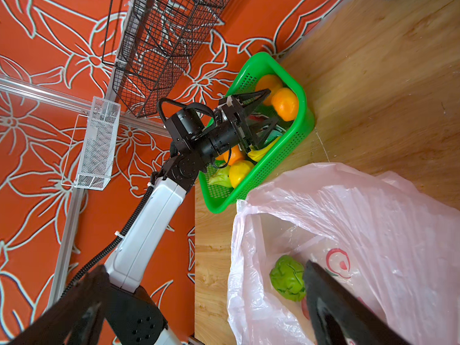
Operator: How far ahead of the fingertips is the plastic bag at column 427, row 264, measured along the gripper's pointing direction (centimeters)?
Robot: 3 centimeters
Operator: Estimate the left/right move needed to align the gripper with the orange fruit at column 285, row 101. Report lengths in centimeters.
Robot: right 18 centimeters
Operator: how far forward along the gripper's pointing direction is the orange fruit at column 285, row 101 relative to the finger tips
Report lengths in centimeters.
Robot: 39 centimeters
Operator: What's the left-right separation from the fingertips to the plastic bag (centimeters)?
Robot: right 15 centimeters
